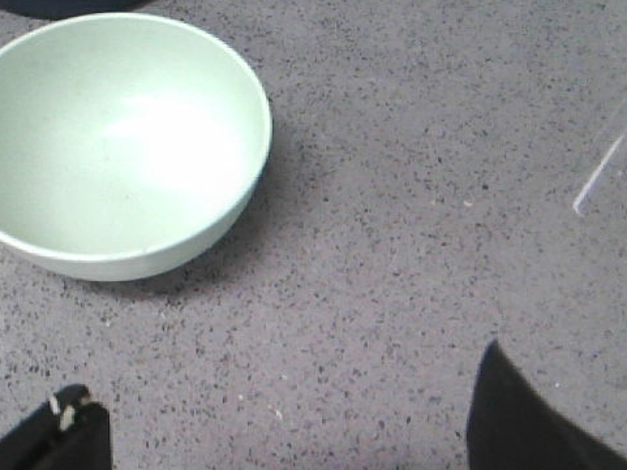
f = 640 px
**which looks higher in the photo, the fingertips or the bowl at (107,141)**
The bowl at (107,141).

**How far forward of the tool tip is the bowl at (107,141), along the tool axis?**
About 22.7 cm.

